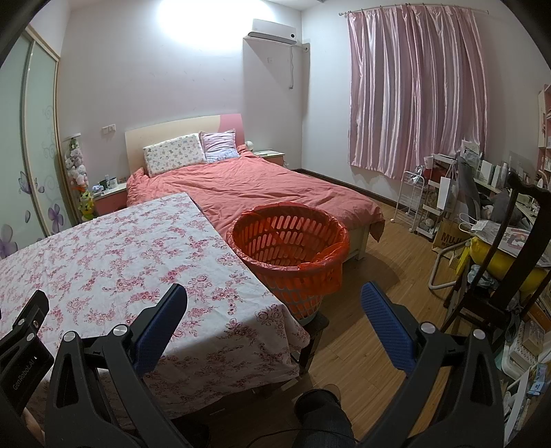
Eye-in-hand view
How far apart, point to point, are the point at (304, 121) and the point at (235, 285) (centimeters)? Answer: 335.1 cm.
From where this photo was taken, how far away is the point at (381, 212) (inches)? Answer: 50.6 in.
